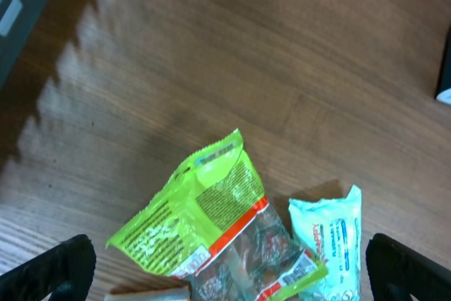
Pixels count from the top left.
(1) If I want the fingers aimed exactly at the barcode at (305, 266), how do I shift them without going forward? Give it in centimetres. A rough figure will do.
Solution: 7 right and 14 down
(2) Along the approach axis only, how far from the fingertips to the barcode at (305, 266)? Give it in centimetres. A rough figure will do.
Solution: 11
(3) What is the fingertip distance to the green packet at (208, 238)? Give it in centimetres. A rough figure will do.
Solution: 14
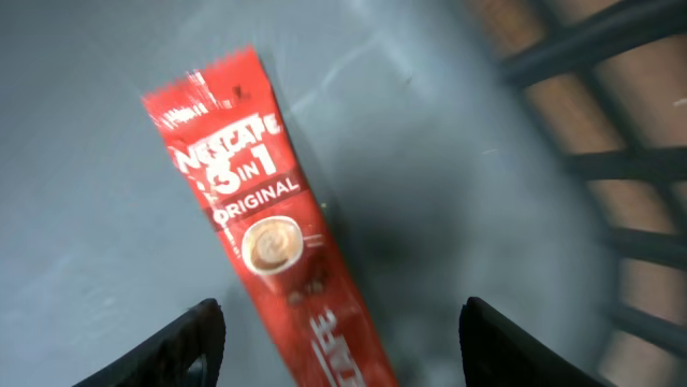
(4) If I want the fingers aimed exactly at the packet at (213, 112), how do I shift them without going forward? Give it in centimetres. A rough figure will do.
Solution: 4 left and 5 up
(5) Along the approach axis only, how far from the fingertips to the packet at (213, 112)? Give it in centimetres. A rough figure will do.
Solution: 3
